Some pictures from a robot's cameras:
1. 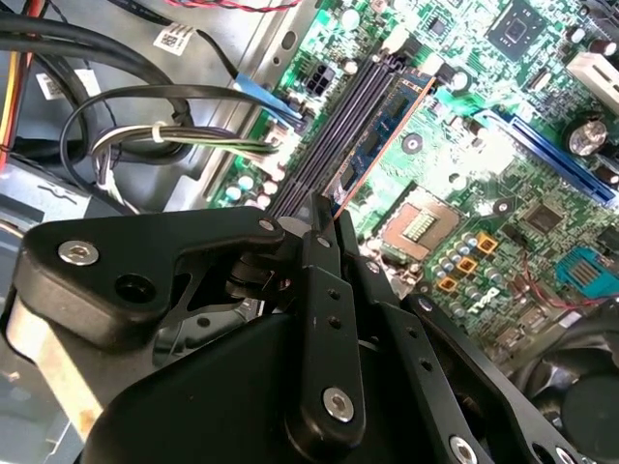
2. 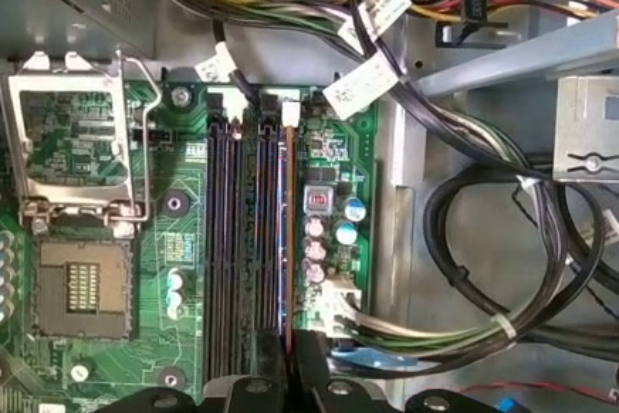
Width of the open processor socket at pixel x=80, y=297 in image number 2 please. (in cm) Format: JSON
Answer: {"answer_cm": 4.0}
